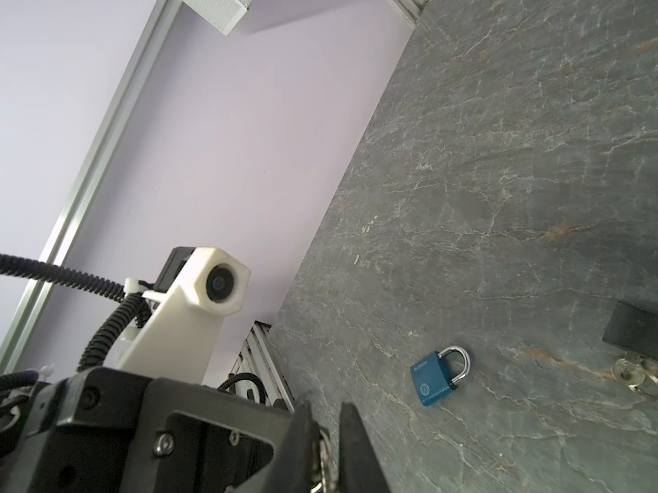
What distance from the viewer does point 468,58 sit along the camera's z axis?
0.46 m

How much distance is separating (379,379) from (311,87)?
508mm

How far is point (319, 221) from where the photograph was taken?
68.0cm

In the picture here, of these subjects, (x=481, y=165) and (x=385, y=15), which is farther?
(x=385, y=15)

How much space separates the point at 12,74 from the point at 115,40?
0.15 meters

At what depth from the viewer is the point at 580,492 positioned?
213 millimetres

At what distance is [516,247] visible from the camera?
11.99 inches

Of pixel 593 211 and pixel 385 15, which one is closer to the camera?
pixel 593 211

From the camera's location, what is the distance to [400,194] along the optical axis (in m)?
0.47

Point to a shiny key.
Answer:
(324,460)

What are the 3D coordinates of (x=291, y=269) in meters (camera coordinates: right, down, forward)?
(-0.081, 0.046, 0.680)

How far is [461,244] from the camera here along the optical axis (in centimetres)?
35.4

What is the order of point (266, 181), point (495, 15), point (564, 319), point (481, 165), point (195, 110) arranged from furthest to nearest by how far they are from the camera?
point (266, 181) → point (195, 110) → point (495, 15) → point (481, 165) → point (564, 319)

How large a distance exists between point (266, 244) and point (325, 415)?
33.1cm

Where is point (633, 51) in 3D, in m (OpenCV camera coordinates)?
(0.270, -0.162, 0.282)

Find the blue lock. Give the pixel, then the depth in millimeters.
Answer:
(436, 375), 307 millimeters

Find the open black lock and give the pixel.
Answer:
[641, 335]

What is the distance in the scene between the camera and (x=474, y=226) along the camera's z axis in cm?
35.0

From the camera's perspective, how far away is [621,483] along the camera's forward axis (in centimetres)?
20.0

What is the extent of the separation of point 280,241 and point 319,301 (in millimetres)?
171
